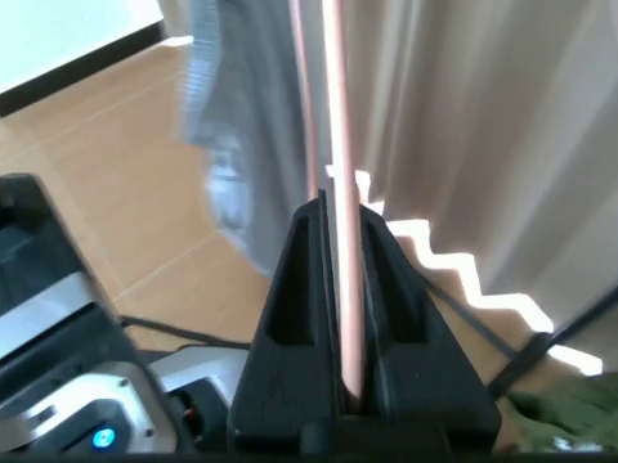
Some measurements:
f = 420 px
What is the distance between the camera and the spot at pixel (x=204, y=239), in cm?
It's roughly 129 cm from the lens.
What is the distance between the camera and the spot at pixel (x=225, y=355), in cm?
It's roughly 83 cm from the lens.
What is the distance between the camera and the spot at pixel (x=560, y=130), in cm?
It's roughly 73 cm from the lens.
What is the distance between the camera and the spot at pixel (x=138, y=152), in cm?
It's roughly 150 cm from the lens.
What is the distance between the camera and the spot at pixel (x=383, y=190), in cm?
It's roughly 124 cm from the lens.
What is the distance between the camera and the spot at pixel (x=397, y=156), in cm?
It's roughly 108 cm from the lens.
